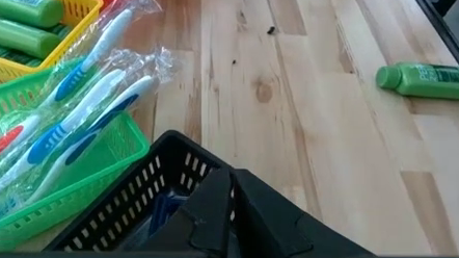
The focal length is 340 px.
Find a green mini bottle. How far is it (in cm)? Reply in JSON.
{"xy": [9, 34], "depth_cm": 31.7}
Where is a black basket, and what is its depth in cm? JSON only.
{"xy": [109, 228], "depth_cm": 23.0}
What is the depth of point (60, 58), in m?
0.300
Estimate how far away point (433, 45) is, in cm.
43.5
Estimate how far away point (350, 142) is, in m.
0.329
